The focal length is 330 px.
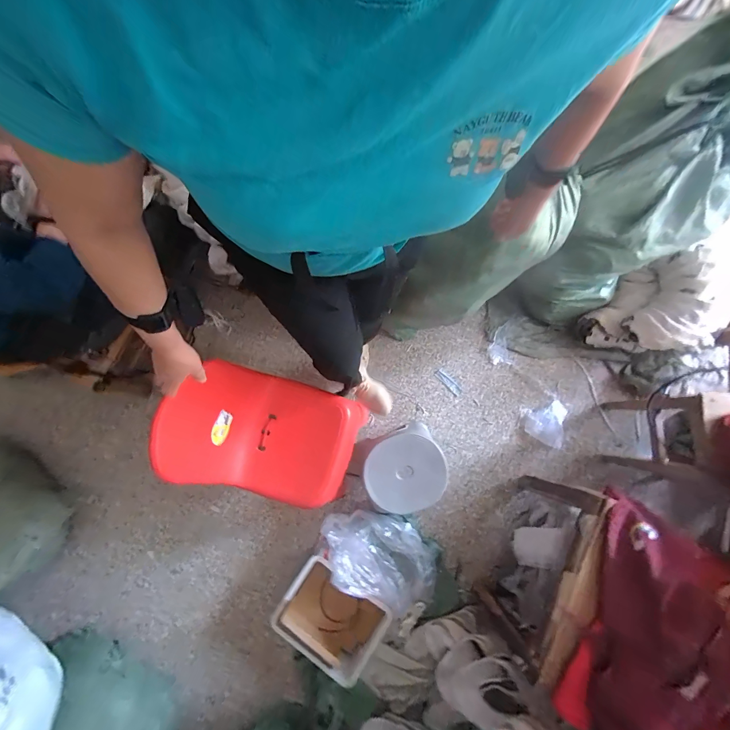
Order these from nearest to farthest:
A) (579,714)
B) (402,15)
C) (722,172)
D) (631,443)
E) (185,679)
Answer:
(402,15)
(579,714)
(722,172)
(185,679)
(631,443)

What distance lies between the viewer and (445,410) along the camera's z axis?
1280mm

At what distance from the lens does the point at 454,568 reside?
1.139 meters

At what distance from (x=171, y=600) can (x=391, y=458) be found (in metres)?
0.933

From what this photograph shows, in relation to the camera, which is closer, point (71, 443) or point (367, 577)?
point (367, 577)

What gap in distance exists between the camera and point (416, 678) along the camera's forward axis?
1.022 metres

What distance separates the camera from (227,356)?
1331 mm

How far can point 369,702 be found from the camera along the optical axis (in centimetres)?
101.8

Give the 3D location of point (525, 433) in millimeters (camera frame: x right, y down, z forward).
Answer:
(608, 262, 1252)

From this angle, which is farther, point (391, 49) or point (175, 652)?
point (175, 652)

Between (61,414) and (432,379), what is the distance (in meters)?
1.417

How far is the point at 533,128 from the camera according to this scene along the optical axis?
243mm

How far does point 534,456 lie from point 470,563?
1.451 feet

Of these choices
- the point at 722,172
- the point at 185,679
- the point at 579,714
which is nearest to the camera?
the point at 579,714

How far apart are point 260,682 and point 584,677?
1.037 meters

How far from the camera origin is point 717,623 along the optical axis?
664 millimetres

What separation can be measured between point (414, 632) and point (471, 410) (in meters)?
0.773

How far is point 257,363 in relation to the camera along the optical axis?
51.97 inches

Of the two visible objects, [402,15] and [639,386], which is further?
[639,386]

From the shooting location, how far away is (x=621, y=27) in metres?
0.199

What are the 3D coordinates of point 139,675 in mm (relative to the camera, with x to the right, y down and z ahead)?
(-701, 966, 1021)

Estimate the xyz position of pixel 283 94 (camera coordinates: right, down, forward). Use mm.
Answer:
(-46, -151, 185)

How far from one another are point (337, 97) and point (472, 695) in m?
1.253
